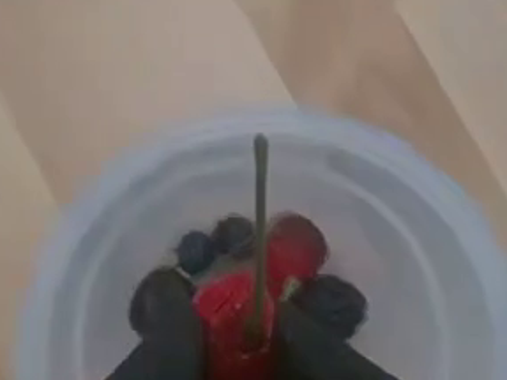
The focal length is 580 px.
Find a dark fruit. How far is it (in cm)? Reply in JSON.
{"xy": [329, 299], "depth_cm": 17.8}
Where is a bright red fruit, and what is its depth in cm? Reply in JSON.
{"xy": [239, 359], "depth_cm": 9.0}
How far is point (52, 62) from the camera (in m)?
0.210
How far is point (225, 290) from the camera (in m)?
0.100
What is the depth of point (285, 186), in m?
0.202
